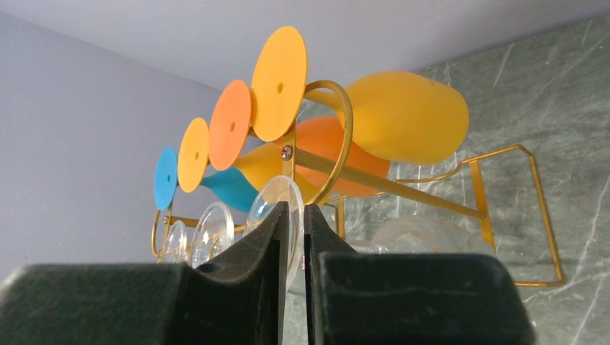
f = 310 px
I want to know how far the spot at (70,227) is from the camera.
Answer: Around 63.1 cm.
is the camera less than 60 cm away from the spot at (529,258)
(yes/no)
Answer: Yes.
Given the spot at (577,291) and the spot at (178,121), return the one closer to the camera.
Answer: The spot at (577,291).
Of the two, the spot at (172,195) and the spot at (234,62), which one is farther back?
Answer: The spot at (234,62).
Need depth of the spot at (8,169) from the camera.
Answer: Around 57.7 cm.
